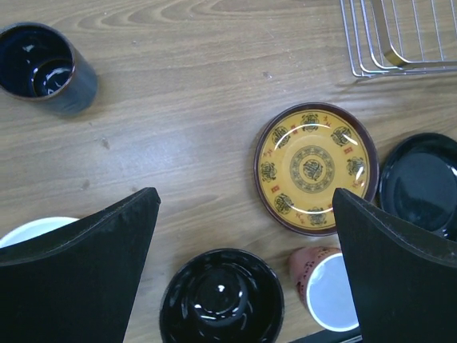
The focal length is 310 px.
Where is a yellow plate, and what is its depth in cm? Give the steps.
Location: (315, 150)
Edges: (267, 208), (361, 124)
Size in pixels = √((361 − 267)² + (208 − 124)²) = 126 px
True size ≈ 15.0 cm
Distance = focal length × true size ÷ size in pixels = 310 × 15.0 ÷ 126 = 36.9 cm
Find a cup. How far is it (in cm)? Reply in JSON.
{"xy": [316, 267], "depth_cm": 27.3}
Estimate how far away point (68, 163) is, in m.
0.32
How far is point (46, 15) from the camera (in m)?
0.32
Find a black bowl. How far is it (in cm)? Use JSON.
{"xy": [224, 297], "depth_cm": 32.3}
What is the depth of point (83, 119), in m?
0.32
